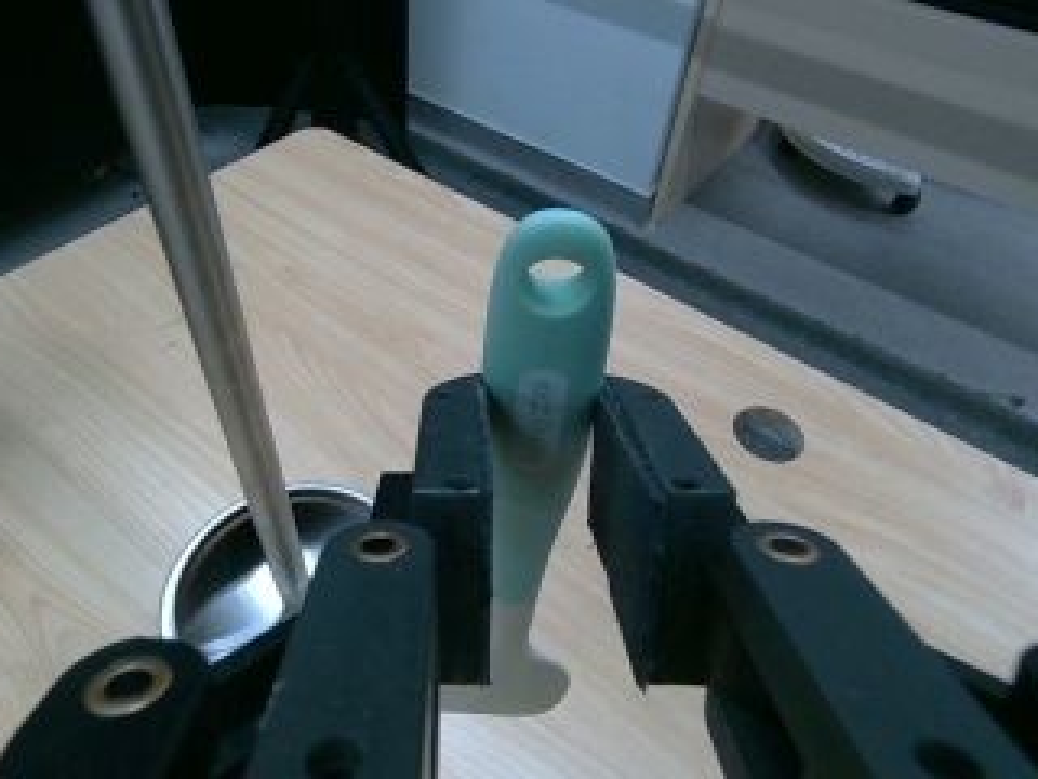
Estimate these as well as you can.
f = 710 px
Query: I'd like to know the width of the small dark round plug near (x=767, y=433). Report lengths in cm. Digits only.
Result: 4.9
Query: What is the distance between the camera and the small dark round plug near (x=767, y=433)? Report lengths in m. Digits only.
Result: 0.494
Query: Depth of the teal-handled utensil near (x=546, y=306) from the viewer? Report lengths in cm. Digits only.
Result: 9.4
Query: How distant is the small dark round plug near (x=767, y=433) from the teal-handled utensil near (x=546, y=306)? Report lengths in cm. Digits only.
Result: 44.6
